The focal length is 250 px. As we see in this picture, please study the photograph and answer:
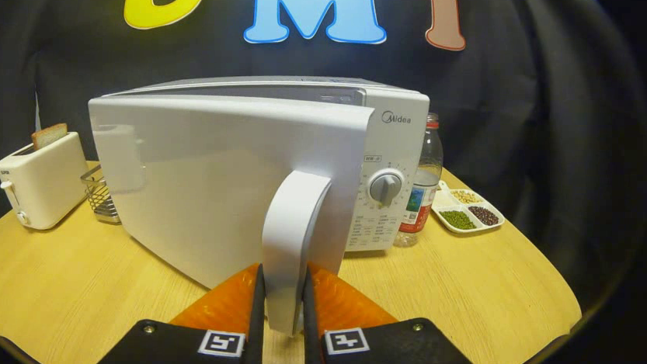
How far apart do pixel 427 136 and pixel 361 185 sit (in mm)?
113

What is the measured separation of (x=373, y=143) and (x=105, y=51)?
2.615ft

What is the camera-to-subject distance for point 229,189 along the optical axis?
0.465ft

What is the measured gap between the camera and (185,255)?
214 mm

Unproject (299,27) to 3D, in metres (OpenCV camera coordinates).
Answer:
(-0.042, -0.419, 0.498)

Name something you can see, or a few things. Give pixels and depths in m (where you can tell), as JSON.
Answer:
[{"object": "white toaster", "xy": [42, 179]}, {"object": "white microwave", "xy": [393, 133], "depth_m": 0.243}, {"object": "grey dial", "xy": [386, 186], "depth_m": 0.269}, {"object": "plastic bottle", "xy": [424, 187], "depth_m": 0.316}, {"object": "wooden table", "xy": [74, 288]}, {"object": "wire basket", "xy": [102, 196]}]

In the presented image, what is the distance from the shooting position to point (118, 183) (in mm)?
219

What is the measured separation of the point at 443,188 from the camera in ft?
1.65

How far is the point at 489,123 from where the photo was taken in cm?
60.2

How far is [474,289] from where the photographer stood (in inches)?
10.51

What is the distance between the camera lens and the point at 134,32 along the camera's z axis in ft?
1.43

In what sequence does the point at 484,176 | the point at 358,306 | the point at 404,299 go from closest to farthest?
the point at 358,306 < the point at 404,299 < the point at 484,176

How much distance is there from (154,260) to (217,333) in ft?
0.95

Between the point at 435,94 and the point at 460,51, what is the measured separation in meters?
0.17

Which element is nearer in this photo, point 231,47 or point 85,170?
point 85,170

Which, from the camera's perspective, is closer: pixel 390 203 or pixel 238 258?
pixel 238 258

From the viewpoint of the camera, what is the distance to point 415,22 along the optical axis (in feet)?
1.61

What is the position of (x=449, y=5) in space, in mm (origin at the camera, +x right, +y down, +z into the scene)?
(375, -525, 459)
